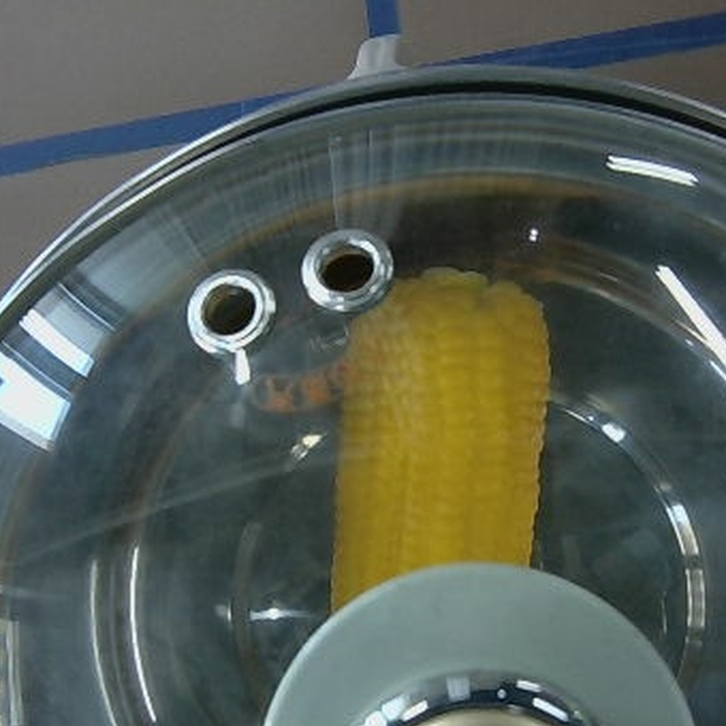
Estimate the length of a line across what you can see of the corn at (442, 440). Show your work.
Physical span ~ 4.9 cm
Edge pixels: (339, 436), (544, 445)
Apparent span = sqrt((544 - 339)**2 + (445 - 436)**2) = 205 px
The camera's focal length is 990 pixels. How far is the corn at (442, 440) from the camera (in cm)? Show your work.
Distance from the camera = focal length * physical span / apparent span = 990 * 4.9 / 205 = 23.7 cm
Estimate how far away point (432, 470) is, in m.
0.225
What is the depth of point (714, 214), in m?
0.195
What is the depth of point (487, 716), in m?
0.132
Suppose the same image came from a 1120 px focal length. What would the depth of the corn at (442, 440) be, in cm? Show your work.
Distance from the camera = focal length * physical span / apparent span = 1120 * 4.9 / 205 = 26.8 cm
